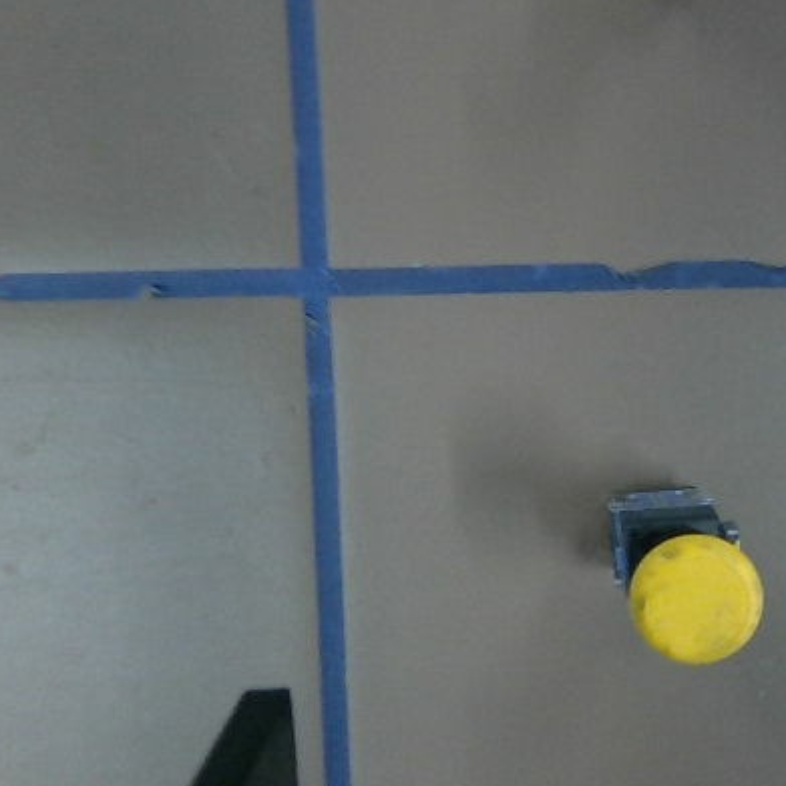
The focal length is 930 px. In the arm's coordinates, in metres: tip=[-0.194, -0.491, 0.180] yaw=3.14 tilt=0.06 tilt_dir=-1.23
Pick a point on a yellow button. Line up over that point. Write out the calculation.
Yellow button: at (696, 587)
Going straight down, the gripper lands at: (547, 506)
Error right in the picture ~ 0.039 m
Error up in the picture ~ -0.007 m
Picture right, in the arm's axes = (cos(yaw), sin(yaw)) = (cos(3.14), sin(3.14)) = (-1.000, 0.002)
Picture up, in the arm's axes = (-sin(yaw), cos(yaw)) = (-0.002, -1.000)
Move = error right * picture right + error up * picture up = 0.039 * (-1.000, 0.002) + (-0.007) * (-0.002, -1.000) = (-0.039, 0.007) m
New position = tip + move = (-0.194, -0.491) + (-0.039, 0.007) = (-0.233, -0.484) m
Distance to move = sqrt((-0.039)**2 + 0.007**2) = 0.040 m
Lined up before moving (within 0.02 m)? 0.040 >= 0.02, so no
